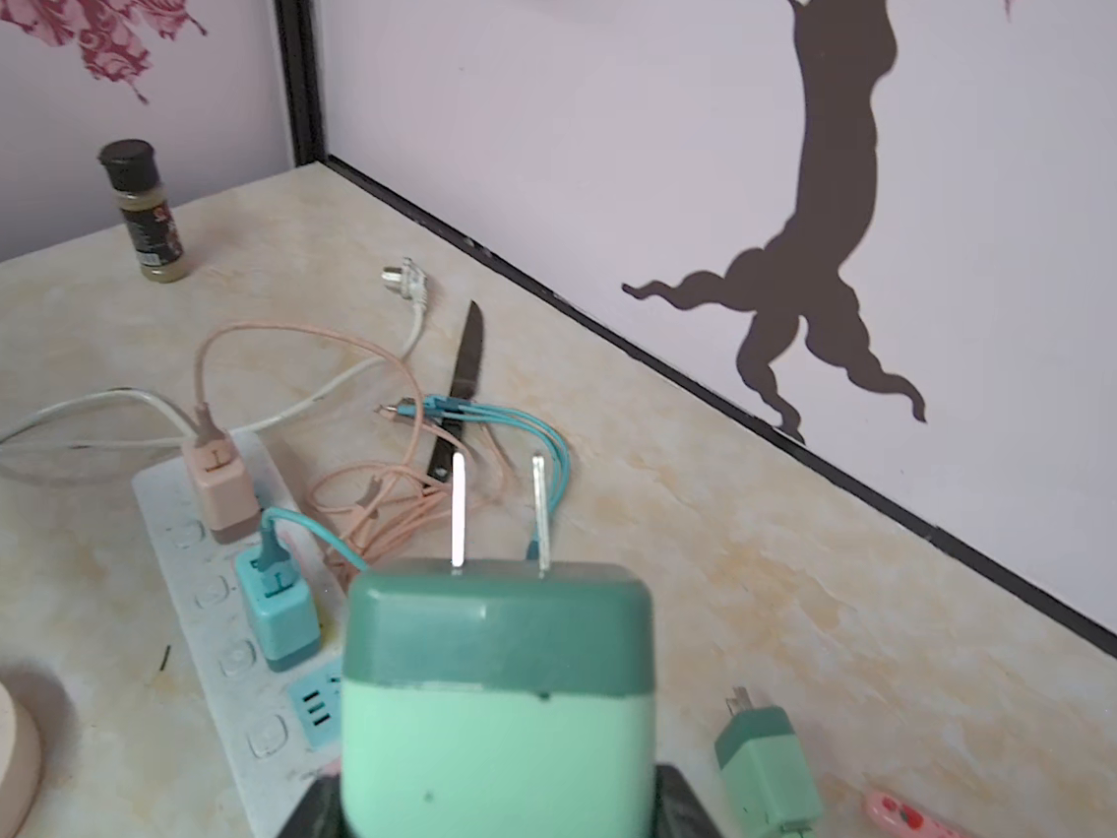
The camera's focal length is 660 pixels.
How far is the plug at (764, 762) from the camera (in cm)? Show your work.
Actual size ≈ 4.0 cm
Edge pixels: (723, 778), (802, 748)
Apparent size = √((802 - 723)² + (778 - 748)²) = 85 px
Distance from the camera = focal length · actual size / apparent size = 660 · 4.0 / 85 = 31.1 cm
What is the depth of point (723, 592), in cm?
41.1
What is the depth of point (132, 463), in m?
0.449
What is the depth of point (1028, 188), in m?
0.379
